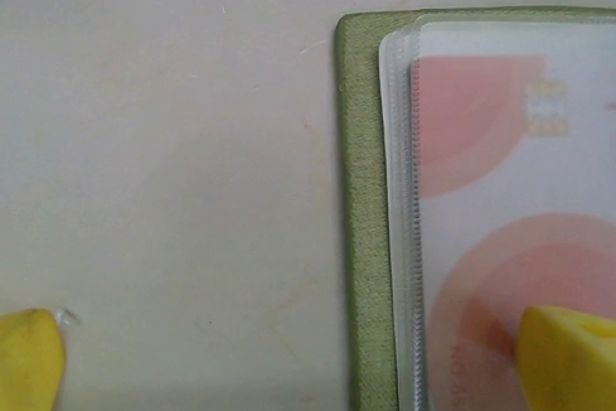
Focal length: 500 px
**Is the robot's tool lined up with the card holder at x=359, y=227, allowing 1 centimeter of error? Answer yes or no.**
No

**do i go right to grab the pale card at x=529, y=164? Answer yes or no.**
Yes

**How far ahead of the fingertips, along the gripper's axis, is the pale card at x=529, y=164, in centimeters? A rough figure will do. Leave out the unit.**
2

